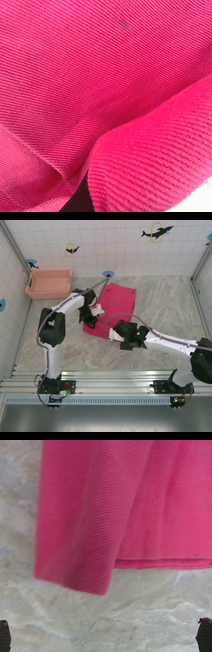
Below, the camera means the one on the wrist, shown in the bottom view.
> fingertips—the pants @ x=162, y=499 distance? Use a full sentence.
The separation between the fingertips and the pants @ x=162, y=499 measures 16.4cm.
